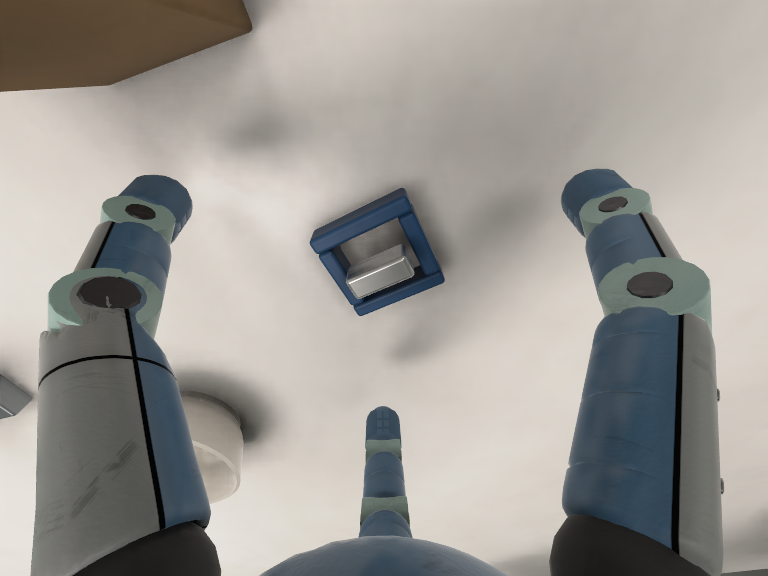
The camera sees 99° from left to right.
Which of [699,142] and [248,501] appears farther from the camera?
[248,501]

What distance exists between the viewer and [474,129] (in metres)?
0.140

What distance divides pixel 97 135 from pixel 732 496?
577mm

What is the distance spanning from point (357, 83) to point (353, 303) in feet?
0.321

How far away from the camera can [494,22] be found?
0.120 metres

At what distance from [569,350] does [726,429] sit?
18.0 centimetres

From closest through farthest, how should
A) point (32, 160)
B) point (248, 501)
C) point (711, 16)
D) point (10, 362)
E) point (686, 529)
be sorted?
point (686, 529) < point (711, 16) < point (32, 160) < point (10, 362) < point (248, 501)

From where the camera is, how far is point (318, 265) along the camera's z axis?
0.574ft

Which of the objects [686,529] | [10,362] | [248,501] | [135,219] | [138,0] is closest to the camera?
[686,529]

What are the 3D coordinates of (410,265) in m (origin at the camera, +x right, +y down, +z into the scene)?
(0.012, -0.010, 0.144)

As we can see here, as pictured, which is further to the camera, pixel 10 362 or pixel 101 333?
pixel 10 362

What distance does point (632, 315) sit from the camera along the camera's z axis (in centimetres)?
6.2

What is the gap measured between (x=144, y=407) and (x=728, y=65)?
0.217 metres

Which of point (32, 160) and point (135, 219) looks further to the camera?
point (32, 160)

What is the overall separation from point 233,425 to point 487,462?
0.211 m

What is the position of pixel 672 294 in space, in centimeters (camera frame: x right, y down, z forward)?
(5.4, 0.1, 6.2)

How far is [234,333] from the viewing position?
200 mm

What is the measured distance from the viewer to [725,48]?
0.125m

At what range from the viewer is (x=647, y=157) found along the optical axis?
0.483 feet

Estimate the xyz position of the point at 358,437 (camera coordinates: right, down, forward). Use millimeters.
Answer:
(-20, 120, 263)

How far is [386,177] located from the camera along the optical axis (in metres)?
0.150

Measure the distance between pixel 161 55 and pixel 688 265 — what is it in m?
0.159

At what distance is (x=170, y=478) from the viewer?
48 mm
